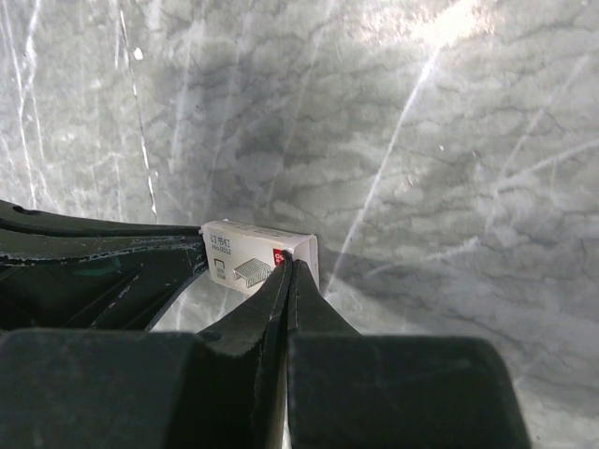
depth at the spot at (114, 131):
21.8 cm
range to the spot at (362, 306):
15.3 cm
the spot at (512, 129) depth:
10.3 cm
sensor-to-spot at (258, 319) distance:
8.6 cm
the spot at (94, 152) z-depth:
23.9 cm
